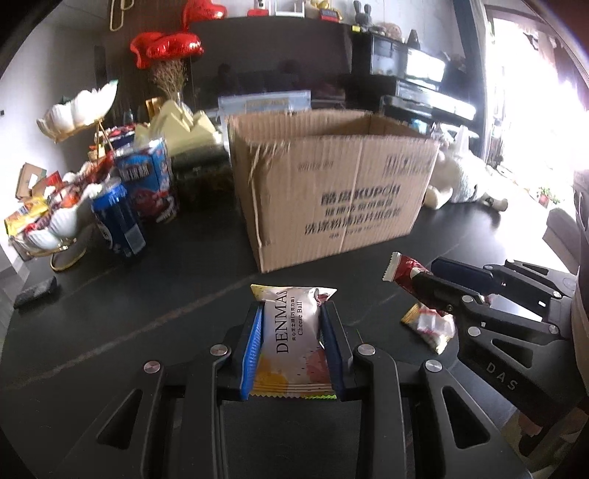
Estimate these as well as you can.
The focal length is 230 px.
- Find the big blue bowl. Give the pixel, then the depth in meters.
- The camera can't see the big blue bowl from here.
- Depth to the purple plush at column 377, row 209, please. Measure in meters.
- There isn't a purple plush in this view.
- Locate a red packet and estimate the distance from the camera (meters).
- column 403, row 266, 0.162 meters
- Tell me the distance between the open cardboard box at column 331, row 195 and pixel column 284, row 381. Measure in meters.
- Approximately 0.170 meters.
